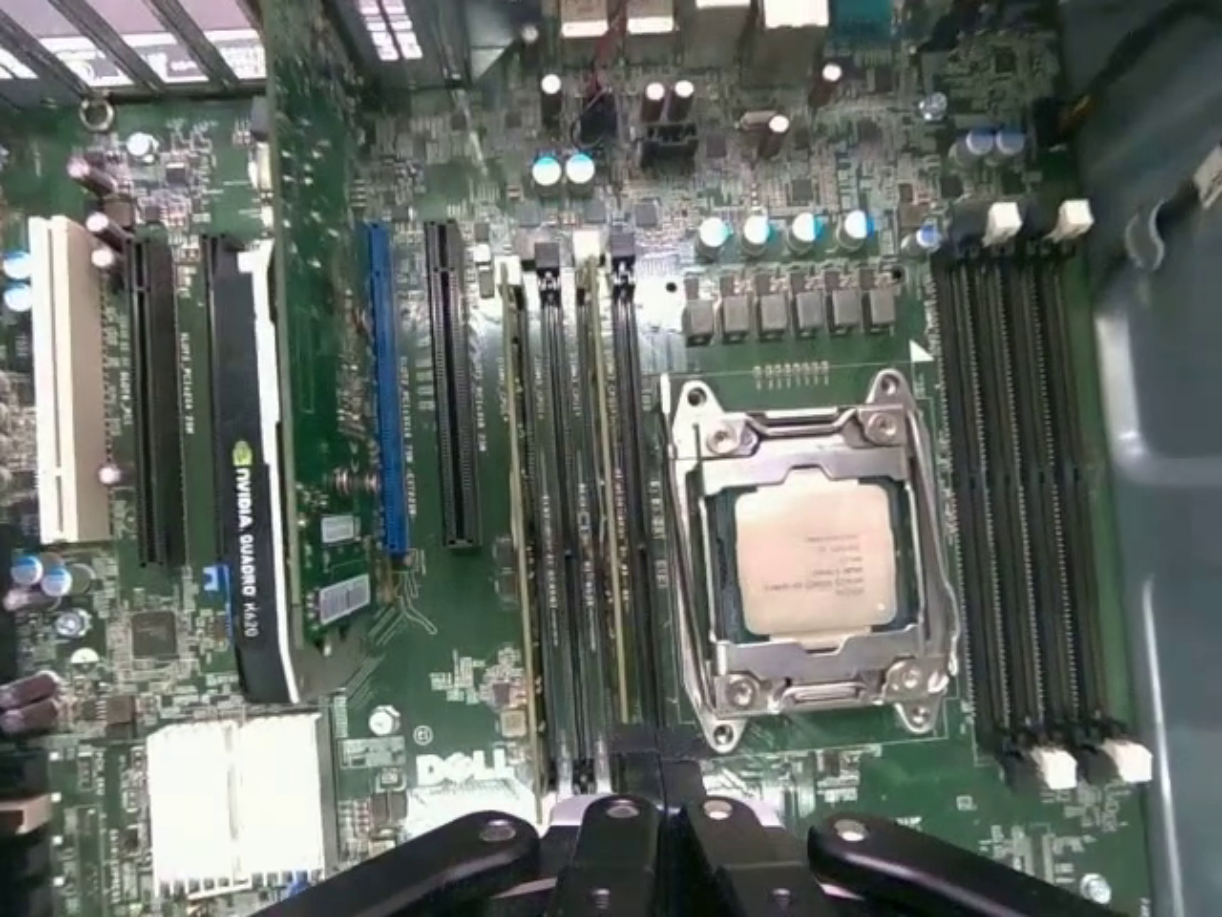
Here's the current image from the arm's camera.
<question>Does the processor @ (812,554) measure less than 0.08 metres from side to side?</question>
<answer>yes</answer>
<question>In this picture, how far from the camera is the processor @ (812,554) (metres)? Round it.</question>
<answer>around 0.21 metres</answer>
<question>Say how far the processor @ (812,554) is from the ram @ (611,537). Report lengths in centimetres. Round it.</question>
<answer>around 6 centimetres</answer>
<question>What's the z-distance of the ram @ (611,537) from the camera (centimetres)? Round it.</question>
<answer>around 21 centimetres</answer>
